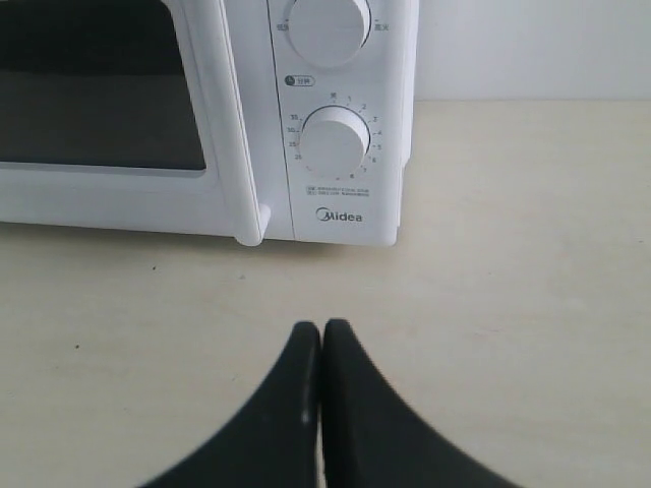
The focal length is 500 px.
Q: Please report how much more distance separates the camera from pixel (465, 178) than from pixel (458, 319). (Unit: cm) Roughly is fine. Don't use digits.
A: fourteen centimetres
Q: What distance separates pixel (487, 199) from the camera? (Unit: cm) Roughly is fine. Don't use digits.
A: forty-five centimetres
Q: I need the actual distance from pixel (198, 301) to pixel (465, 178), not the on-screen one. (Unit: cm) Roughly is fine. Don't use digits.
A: twenty-seven centimetres
